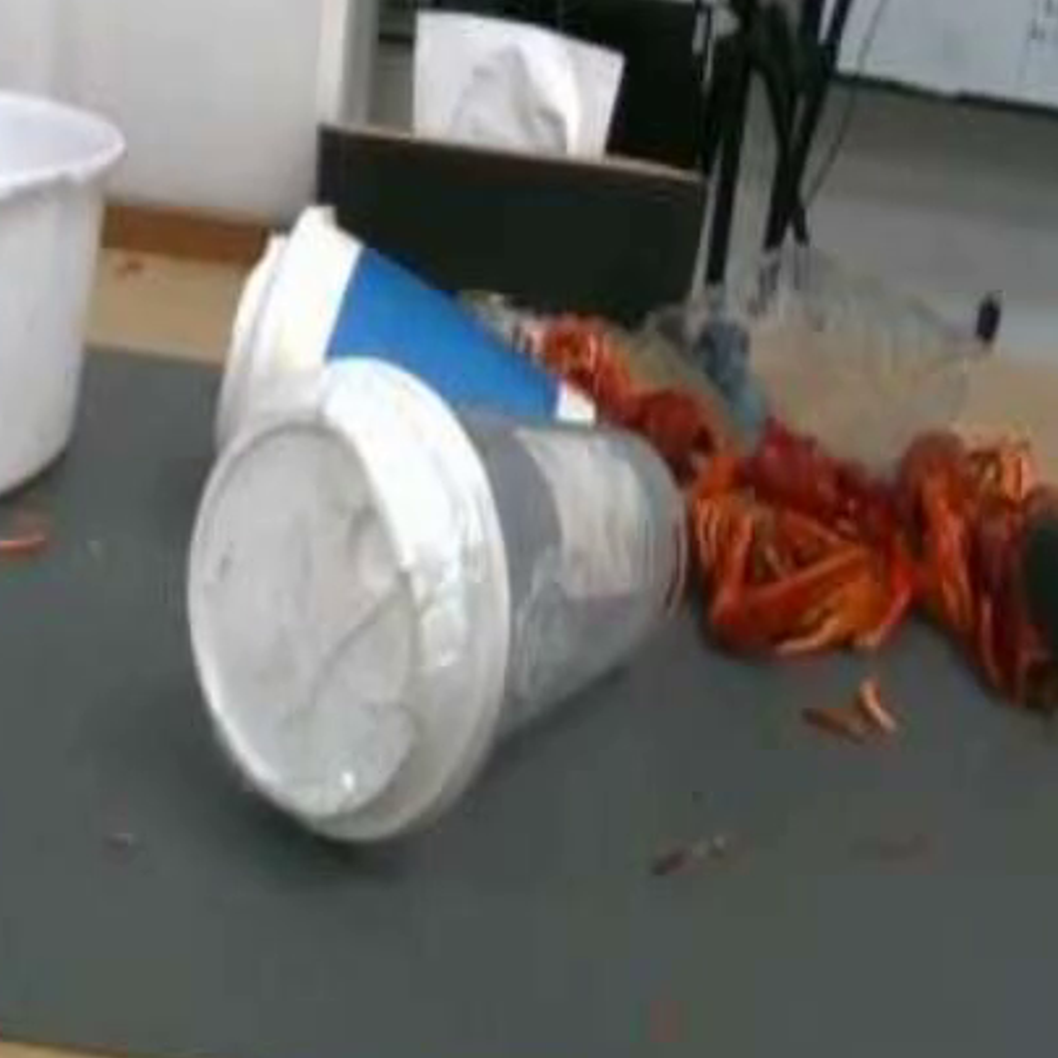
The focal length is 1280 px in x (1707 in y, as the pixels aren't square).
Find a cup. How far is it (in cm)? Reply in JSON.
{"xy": [419, 573], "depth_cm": 28.1}
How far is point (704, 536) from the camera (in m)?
0.463
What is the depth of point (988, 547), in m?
0.465
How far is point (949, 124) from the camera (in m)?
2.760
